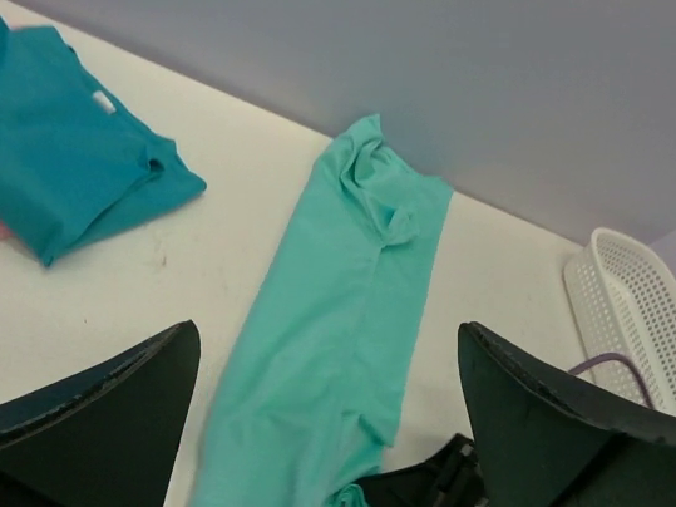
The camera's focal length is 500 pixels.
Horizontally, the cloth near (x=305, y=412) is offset from the gripper to the left.
The gripper's remaining advance to be level with the cloth near (x=305, y=412) is 4.9 inches.
